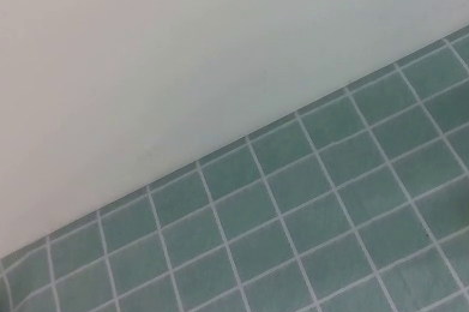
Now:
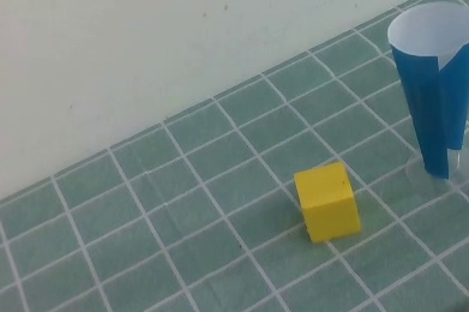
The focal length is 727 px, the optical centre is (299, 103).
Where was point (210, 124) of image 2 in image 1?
[394, 95]
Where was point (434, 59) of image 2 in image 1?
out of view
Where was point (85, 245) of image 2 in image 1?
[282, 214]
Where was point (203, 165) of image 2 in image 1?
[388, 140]
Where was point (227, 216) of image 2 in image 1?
[413, 201]
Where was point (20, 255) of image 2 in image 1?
[226, 216]
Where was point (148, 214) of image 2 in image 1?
[337, 188]
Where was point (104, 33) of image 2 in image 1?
[298, 14]
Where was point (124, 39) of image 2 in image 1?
[315, 18]
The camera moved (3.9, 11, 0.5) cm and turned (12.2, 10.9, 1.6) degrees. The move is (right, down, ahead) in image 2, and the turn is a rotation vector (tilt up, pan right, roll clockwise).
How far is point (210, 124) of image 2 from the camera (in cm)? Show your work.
Match in image 1: (394, 95)
Lens distortion: small
Corrected for the turn = (394, 95) rotated by (-12.2, -10.9, -1.6) degrees = (257, 251)
Shift in y = 251 - 124 = 127 px
Pixels from centre = 251 - 103 = 148 px
Depth = (focal length · move down - pixels from centre · move ahead) / shift = (727 · 11 - 148 · 0.5) / 127 = (7997 - 74) / 127 = 7923 / 127 = 62.4 cm
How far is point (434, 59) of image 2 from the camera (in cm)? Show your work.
Match in image 1: out of view, so can't triangulate
Depth by eye ≈ 42.9 cm
